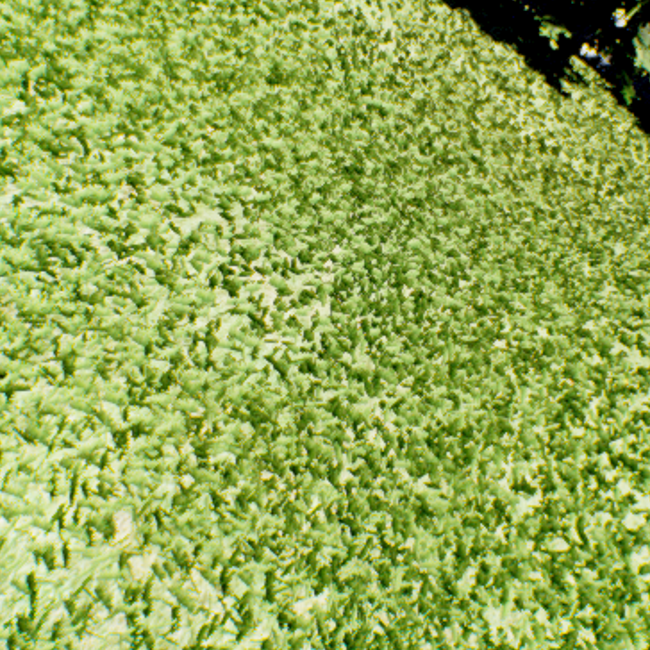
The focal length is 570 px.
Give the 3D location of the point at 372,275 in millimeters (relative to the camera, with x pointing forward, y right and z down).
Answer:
(4212, 363, -385)

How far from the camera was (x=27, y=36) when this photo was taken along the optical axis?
3.66 metres

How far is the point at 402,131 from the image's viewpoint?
5.78 meters

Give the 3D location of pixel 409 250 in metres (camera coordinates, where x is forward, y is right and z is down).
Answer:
(4.61, 0.71, -0.63)

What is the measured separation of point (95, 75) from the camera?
3.86 metres

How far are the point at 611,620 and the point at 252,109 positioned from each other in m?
4.38

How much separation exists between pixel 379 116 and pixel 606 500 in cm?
393

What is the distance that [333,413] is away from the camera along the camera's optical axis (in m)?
3.42

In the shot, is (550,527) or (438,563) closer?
(438,563)

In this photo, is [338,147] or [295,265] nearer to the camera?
[295,265]

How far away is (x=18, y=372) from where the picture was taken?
2.65 m

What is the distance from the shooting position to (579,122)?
9.33 meters

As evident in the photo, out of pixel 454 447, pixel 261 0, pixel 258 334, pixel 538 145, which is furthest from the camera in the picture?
pixel 538 145

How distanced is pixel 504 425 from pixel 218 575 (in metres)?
2.26

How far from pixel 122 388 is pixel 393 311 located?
200 cm

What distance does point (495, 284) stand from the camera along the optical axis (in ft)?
16.6

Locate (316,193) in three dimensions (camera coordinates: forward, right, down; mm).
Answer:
(4402, -52, -1049)

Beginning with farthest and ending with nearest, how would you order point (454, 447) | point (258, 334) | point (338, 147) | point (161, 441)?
point (338, 147) > point (454, 447) > point (258, 334) > point (161, 441)

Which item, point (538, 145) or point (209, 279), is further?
point (538, 145)

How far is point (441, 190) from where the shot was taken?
5396mm

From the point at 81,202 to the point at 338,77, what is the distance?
3.38 meters

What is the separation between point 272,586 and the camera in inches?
107

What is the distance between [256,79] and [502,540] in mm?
4011
